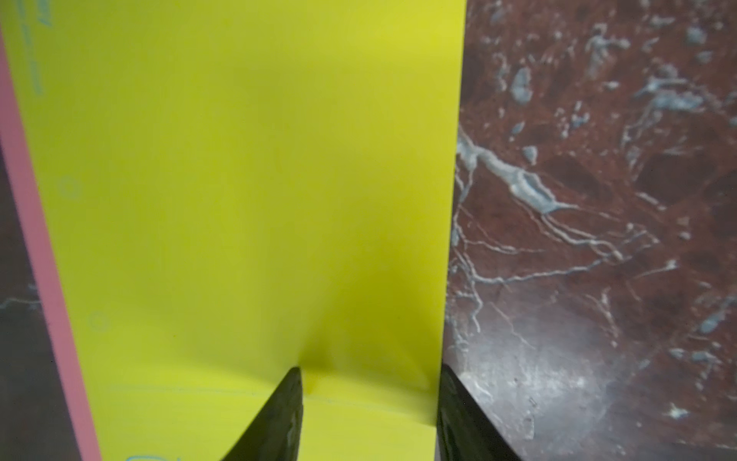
> How far does the hand need to go straight ahead to be even with the yellow notebook located at (239,141)? Roughly is fine. Answer in a sentence.
Depth-wise, along the approach, the yellow notebook located at (239,141) lies in front of the fingers by 0.02 meters.
> To get my fingers lined up with the yellow notebook located at (239,141), which way and how far do I move sideways? Roughly is fine. Answer in a sentence.
The lateral move that lines the hand up with the yellow notebook located at (239,141) is 0.04 meters to the left.
> Measure how far the yellow notebook located at (239,141) sits above or below the gripper's centerline in the wrist view. Roughly is fine. Answer in a sentence.
The up/down offset of the yellow notebook located at (239,141) from the tool axis, in the gripper's frame, is 0.07 meters up.
